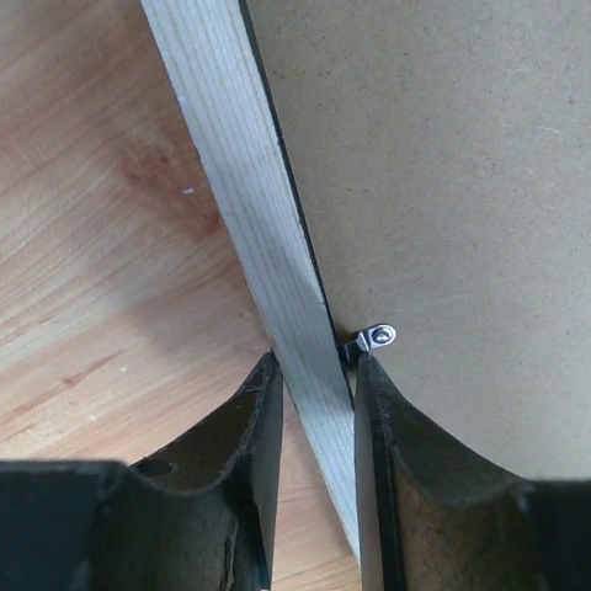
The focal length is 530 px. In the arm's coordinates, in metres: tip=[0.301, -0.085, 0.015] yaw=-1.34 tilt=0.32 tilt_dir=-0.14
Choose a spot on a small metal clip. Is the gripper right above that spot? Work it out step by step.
Small metal clip: at (374, 337)
Spot straight below the gripper: (319, 362)
Error right in the picture ≈ 0.016 m
Error up in the picture ≈ 0.004 m
Picture right, in the arm's axes = (cos(yaw), sin(yaw)) = (cos(-1.34), sin(-1.34)) = (0.229, -0.973)
Picture up, in the arm's axes = (-sin(yaw), cos(yaw)) = (0.973, 0.229)
Move = error right × picture right + error up × picture up = 0.016 × (0.229, -0.973) + 0.004 × (0.973, 0.229) = (0.008, -0.015) m
Target = tip + move = (0.301, -0.085) + (0.008, -0.015) = (0.309, -0.100) m
Distance to move = √(0.008² + (-0.015)²) = 0.017 m
Lined up (within 0.02 m)? 0.017 < 0.02, so yes
